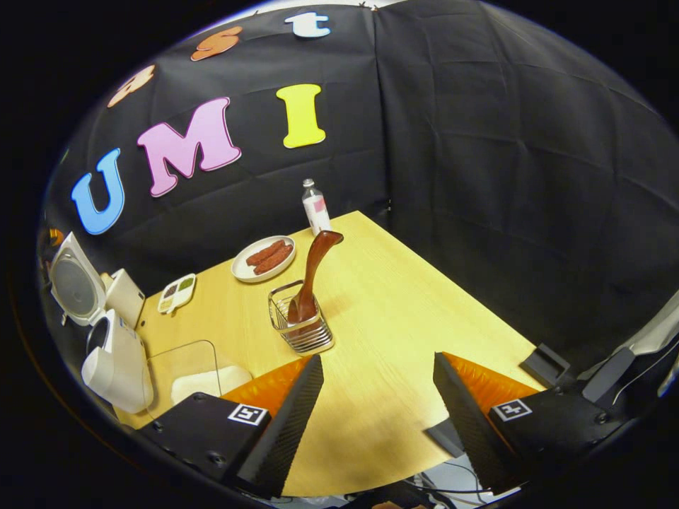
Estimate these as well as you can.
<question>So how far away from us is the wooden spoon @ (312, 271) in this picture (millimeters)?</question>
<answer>approx. 307 millimeters</answer>
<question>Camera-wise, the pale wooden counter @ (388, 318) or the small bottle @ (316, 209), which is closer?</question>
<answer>the pale wooden counter</answer>
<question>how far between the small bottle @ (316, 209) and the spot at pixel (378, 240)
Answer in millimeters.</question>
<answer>approx. 203 millimeters</answer>
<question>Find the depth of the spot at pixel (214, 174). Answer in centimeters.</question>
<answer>approx. 65.6 centimeters</answer>
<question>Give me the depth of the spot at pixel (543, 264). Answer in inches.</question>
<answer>approx. 19.4 inches</answer>
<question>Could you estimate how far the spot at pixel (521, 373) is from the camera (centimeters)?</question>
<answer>approx. 19.6 centimeters</answer>
